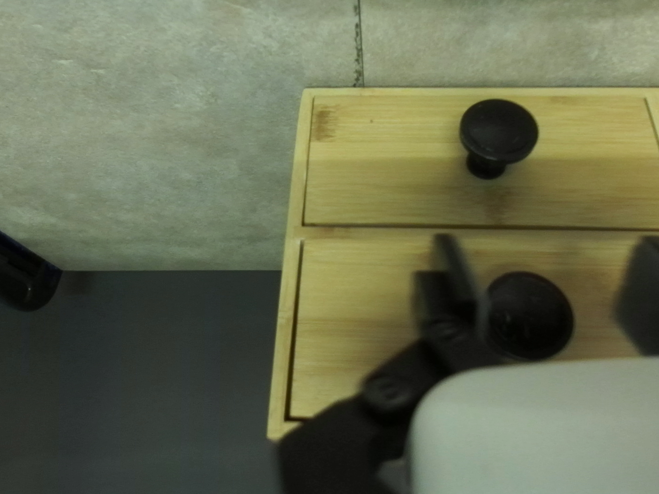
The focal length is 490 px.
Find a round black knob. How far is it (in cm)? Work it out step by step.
Pixel: (499, 126)
Edges: (463, 145), (537, 127)
Apparent span = sqrt((537 - 463)**2 + (145 - 127)**2) = 76 px
Real span ~ 2.8 cm
Depth = focal length * real span / apparent span = 490 * 2.8 / 76 = 18.1 cm
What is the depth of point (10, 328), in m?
0.478
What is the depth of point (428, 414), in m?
0.076
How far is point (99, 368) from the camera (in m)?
0.453
